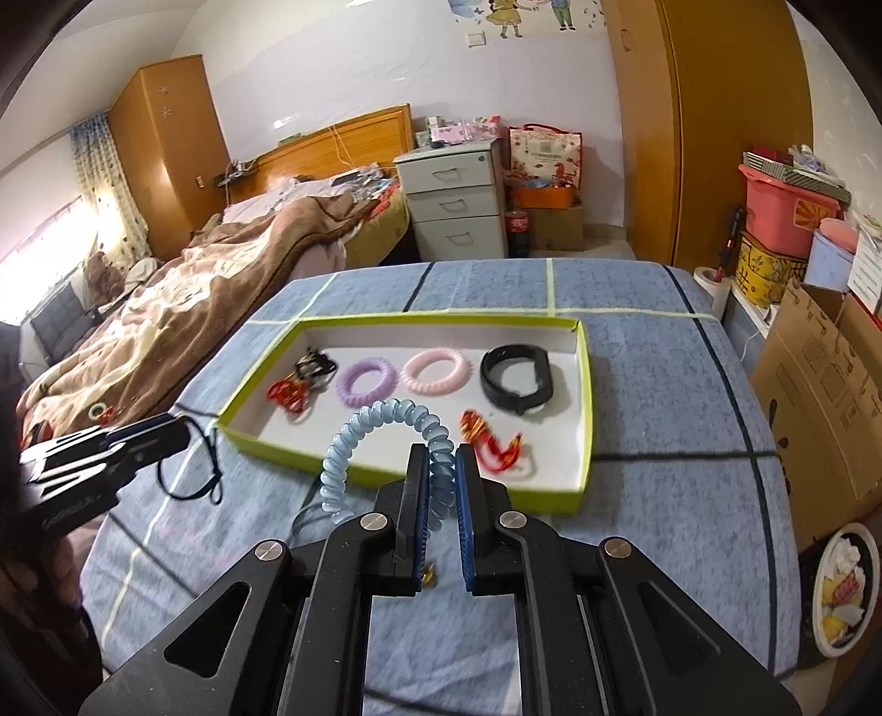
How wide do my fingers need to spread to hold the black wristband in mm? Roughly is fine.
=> 51
